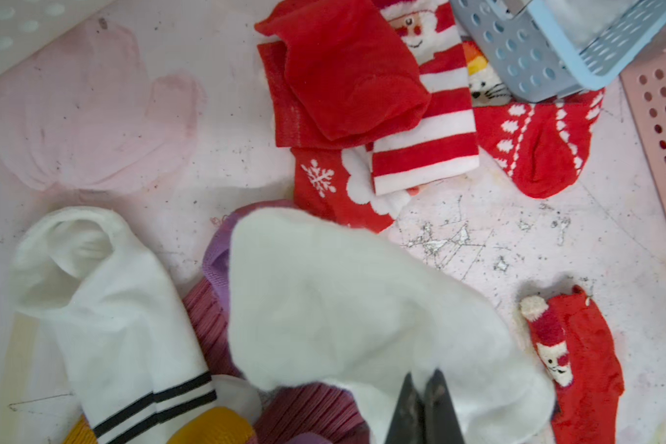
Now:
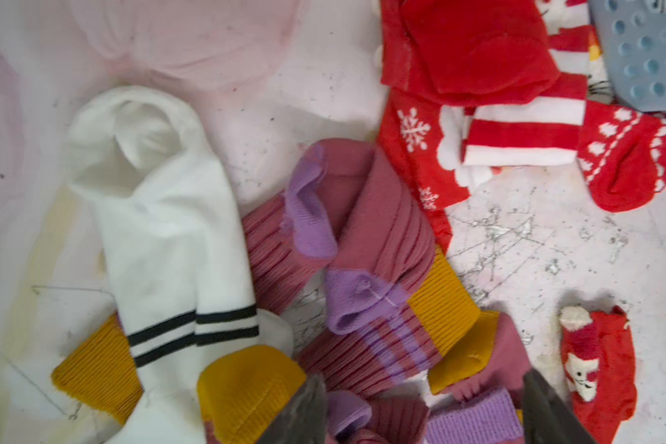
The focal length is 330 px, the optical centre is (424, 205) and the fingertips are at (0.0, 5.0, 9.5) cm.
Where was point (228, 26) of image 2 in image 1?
[139, 135]
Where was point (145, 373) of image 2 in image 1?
out of view
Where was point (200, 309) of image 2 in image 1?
[155, 388]
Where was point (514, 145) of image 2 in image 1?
[417, 165]
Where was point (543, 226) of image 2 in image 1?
[479, 229]
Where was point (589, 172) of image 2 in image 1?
[507, 168]
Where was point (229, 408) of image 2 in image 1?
out of view
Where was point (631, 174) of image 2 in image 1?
[546, 159]
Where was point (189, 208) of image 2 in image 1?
[127, 300]
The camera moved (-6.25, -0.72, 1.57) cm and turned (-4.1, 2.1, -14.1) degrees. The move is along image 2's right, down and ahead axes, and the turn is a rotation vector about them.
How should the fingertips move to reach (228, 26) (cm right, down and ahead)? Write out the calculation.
Same point in image 1: (139, 135)
Lens distortion: small
With the camera's turn undone = (139, 135) rotated by (4.1, -2.1, 14.1) degrees = (140, 34)
Parallax in x = 140 - 228 = -88 px
Pixels from centre = 140 - 424 = -284 px
Depth = (focal length * move right - pixels from centre * move ahead) / parallax = (330 * (-6.25) - (-284) * 1.57) / (-88) = (-2062.5 - (-445.88)) / (-88) = -1616.62 / (-88) = 18.4 cm
Right of the camera ≈ -11.0 cm
Down from the camera ≈ -9.4 cm
Offset = (right, down, depth) - fingertips = (-11.0, -9.4, 18.4) - (0.0, 5.0, 9.5) = (-11.0, -14.4, 8.9) cm
Is that point where the fingertips would close? no
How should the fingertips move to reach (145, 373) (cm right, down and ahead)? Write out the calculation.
Same point in image 1: out of view, so can't triangulate
Depth ≈ 16.6 cm
Right of the camera ≈ -14.1 cm
Down from the camera ≈ 8.0 cm
Offset = (right, down, depth) - fingertips = (-14.1, 8.0, 16.6) - (0.0, 5.0, 9.5) = (-14.1, 3.0, 7.1) cm
Is that point where the fingertips would close? no
